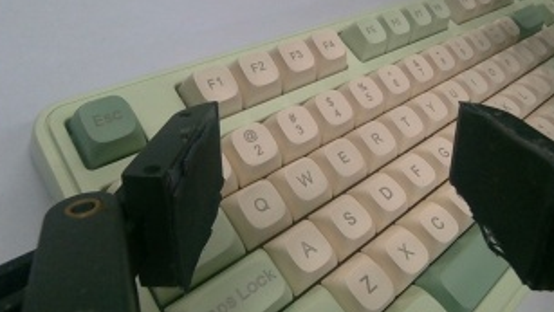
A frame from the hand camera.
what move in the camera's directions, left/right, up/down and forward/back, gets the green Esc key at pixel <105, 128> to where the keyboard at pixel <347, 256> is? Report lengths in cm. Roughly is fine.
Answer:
7 right, 4 down, 1 forward
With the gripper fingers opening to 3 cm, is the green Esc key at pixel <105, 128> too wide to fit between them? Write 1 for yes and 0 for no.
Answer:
0
